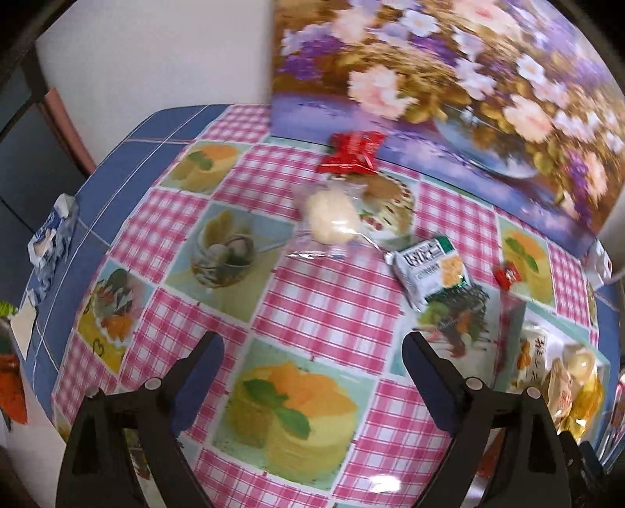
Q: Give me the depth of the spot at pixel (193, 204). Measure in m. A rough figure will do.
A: About 0.28 metres from the camera.
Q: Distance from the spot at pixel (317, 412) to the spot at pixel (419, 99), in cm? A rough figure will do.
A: ~36 centimetres
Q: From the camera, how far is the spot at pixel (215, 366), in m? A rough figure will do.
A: The camera is 0.09 metres from the spot at pixel (215, 366).
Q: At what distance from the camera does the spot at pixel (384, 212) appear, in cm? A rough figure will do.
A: Estimated at 26 centimetres.
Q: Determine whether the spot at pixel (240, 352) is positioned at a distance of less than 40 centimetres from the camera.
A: yes
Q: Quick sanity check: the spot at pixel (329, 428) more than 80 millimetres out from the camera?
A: yes
